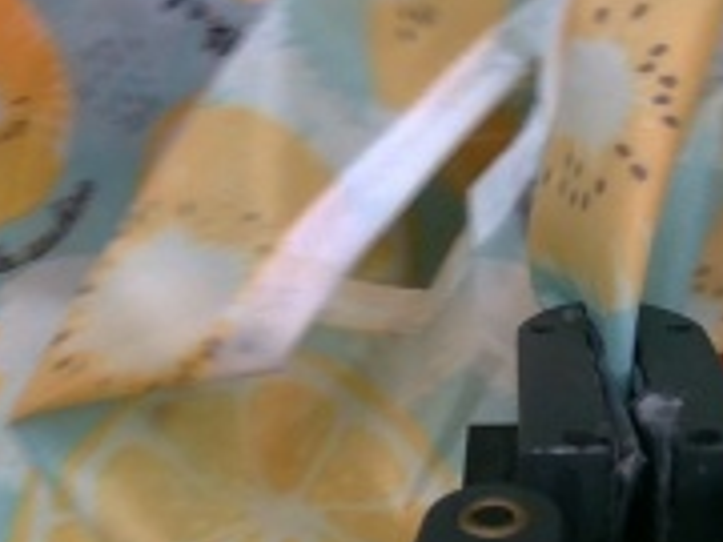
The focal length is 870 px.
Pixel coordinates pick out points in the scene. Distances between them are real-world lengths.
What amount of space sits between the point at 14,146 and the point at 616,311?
13.4cm

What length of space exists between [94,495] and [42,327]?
1.42 inches

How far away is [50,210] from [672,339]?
134 mm

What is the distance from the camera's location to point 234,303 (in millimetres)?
160

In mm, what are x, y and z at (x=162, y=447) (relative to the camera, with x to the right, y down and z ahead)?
(-35, 32, 165)

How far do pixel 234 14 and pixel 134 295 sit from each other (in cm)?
6.5

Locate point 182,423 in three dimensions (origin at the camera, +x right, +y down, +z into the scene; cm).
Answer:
(-3.1, 2.8, 16.7)

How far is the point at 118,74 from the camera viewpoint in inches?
7.54

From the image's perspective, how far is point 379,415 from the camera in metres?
0.167

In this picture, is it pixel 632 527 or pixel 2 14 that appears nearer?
pixel 632 527

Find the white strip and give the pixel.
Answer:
(387, 194)

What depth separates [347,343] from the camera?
0.554 feet

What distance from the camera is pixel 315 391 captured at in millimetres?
168

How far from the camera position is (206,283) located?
163mm

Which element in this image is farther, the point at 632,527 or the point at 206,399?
the point at 206,399

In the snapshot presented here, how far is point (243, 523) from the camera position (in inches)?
6.14

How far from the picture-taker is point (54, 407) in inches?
6.56

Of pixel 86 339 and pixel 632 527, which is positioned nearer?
pixel 632 527
